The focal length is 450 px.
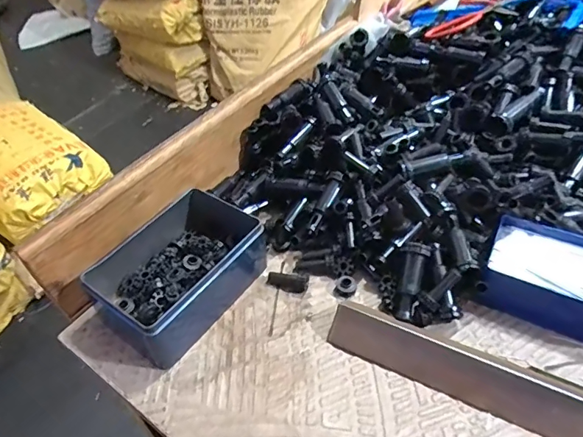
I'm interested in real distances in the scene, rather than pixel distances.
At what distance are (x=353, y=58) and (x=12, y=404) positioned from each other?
121.9cm

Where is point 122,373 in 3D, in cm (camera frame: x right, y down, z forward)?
(-14.6, 13.4, 38.2)

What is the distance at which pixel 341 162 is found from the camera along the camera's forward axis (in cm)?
48.7

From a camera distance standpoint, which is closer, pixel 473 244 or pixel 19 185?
pixel 473 244

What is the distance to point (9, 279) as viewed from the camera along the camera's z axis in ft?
4.166

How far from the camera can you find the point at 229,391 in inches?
14.40

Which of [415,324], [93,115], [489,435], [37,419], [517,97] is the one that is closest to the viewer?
[489,435]

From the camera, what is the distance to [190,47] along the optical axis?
2.001 meters

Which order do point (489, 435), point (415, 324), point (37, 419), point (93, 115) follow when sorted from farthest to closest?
point (93, 115)
point (37, 419)
point (415, 324)
point (489, 435)

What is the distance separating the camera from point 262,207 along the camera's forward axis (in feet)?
1.690

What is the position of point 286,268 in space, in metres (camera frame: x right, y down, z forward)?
(-0.005, 0.051, 0.463)

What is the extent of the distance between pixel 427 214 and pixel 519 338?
13.0cm

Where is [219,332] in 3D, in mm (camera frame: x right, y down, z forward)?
(-66, 104, 408)

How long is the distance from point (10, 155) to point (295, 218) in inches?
47.13

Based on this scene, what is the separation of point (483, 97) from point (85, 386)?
1.173m

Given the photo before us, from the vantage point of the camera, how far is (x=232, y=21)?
194.1 cm

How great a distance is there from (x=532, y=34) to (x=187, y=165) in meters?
0.466

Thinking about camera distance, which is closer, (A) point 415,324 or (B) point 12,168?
(A) point 415,324

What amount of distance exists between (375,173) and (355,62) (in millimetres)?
263

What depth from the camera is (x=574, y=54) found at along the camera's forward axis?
1.826 feet

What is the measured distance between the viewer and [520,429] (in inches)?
13.59

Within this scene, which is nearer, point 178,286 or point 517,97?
point 178,286

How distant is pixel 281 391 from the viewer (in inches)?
14.42
